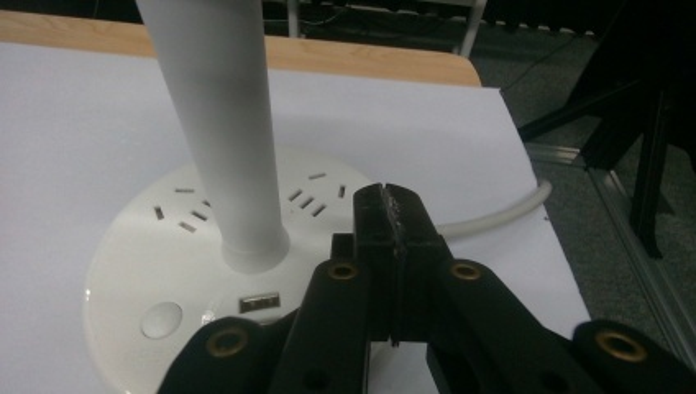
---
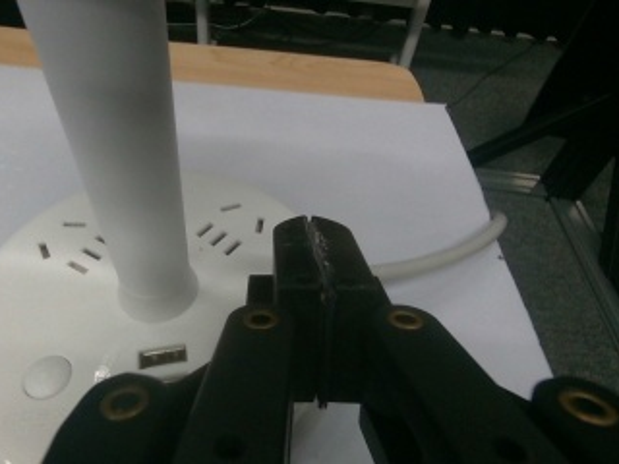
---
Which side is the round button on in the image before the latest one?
Left.
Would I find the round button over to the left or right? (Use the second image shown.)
Left.
